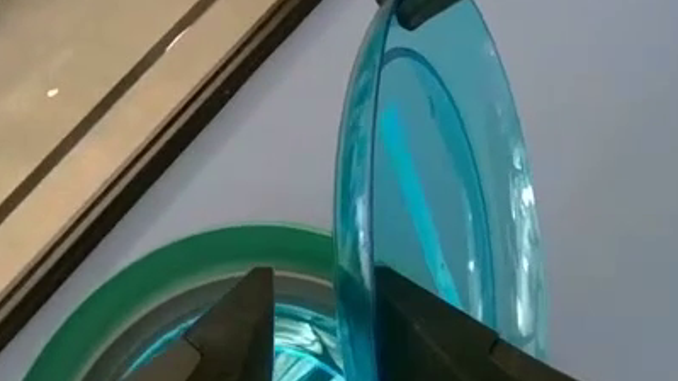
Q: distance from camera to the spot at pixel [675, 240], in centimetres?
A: 28.7 centimetres.
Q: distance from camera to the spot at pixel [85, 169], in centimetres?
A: 154.4 centimetres.
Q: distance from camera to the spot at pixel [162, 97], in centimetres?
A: 164.7 centimetres.
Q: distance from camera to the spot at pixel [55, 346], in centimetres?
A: 26.7 centimetres.
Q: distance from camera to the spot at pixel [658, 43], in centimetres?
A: 35.6 centimetres.
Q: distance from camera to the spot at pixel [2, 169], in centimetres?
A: 162.7 centimetres.
